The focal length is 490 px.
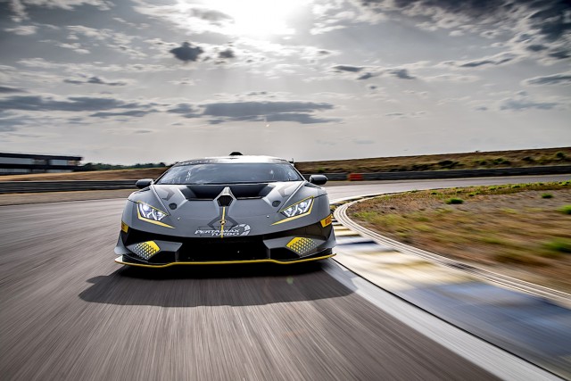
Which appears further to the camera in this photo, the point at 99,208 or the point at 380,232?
the point at 99,208

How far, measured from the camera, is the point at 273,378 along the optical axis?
7.88 ft

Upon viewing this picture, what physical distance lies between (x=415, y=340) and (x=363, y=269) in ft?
7.02

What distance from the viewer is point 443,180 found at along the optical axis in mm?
31094

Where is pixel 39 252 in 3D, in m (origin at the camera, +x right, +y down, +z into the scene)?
(-3.25, 0.82, 6.46)

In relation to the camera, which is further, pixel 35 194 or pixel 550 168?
pixel 550 168

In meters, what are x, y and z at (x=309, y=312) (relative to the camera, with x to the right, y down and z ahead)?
(0.17, 0.89, 3.56)

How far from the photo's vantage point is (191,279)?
458 centimetres

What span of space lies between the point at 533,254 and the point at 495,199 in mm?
8960

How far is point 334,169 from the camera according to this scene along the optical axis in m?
54.5

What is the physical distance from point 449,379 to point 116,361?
172 centimetres

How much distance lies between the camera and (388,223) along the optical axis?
384 inches

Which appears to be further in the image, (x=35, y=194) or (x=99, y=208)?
(x=35, y=194)

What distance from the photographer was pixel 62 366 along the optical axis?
257 centimetres

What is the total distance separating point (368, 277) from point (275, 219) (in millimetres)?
1063

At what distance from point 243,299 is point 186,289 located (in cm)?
61

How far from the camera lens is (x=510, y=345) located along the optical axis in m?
2.84

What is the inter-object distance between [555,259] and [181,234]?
171 inches

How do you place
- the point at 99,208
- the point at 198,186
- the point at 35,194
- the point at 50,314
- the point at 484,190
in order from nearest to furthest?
1. the point at 50,314
2. the point at 198,186
3. the point at 99,208
4. the point at 484,190
5. the point at 35,194

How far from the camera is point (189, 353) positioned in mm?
2748

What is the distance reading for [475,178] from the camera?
32812 millimetres

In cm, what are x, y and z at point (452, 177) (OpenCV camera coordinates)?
(1172, -94, 3422)

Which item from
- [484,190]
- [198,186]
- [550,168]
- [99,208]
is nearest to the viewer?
[198,186]
